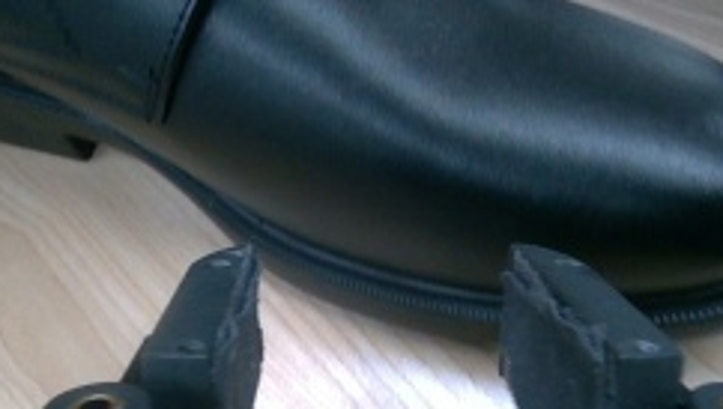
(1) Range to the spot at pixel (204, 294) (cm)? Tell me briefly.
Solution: Around 8.6 centimeters.
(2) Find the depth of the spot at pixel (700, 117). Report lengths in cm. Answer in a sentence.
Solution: It's about 11.1 centimeters away.
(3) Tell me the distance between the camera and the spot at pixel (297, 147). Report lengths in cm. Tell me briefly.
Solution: 12.9 centimeters, roughly.
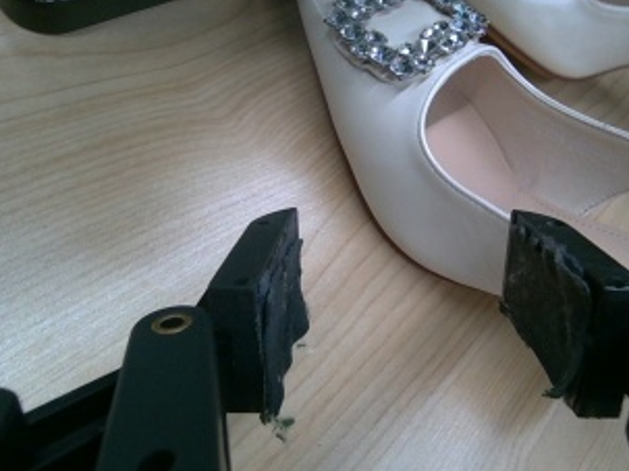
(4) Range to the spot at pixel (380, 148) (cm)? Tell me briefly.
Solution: Around 15.1 centimeters.
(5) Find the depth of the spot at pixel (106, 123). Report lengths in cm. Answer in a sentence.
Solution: It's about 14.9 centimeters away.
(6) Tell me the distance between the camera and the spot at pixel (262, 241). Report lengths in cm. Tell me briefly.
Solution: 8.9 centimeters, roughly.
